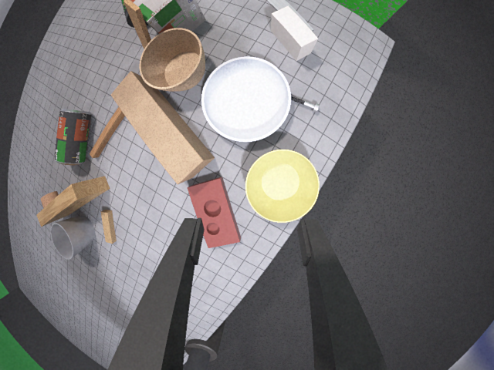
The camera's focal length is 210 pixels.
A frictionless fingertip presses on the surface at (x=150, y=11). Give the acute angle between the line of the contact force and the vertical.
0 degrees
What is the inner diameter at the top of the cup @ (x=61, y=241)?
0.081 m
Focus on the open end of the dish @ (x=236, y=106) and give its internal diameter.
0.130 m
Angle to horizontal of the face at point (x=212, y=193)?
0 degrees
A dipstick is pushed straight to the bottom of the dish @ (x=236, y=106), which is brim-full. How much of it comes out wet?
0.029 m
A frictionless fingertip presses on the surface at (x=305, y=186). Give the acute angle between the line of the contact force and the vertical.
61 degrees
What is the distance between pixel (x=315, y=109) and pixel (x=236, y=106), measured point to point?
0.128 m
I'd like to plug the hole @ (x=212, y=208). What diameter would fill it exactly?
0.030 m
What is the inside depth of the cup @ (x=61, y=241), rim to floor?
0.085 m
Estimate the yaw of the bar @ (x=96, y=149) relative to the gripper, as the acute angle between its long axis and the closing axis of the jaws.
45 degrees
